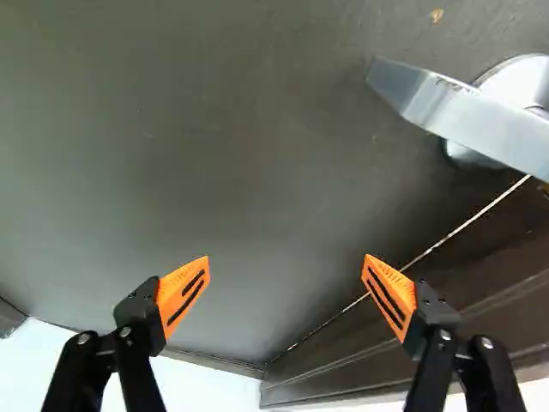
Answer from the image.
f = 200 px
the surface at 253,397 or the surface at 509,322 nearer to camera the surface at 509,322
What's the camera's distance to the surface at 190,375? 0.739 meters
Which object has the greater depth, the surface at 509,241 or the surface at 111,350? the surface at 509,241
